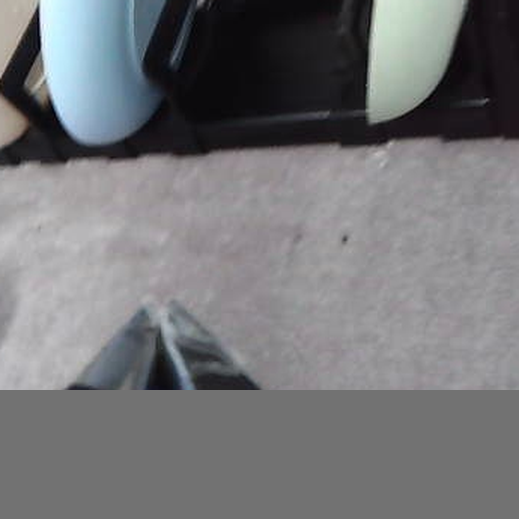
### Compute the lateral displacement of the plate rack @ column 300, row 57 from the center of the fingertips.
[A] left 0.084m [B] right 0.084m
B

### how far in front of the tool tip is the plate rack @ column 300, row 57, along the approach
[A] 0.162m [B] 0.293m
B

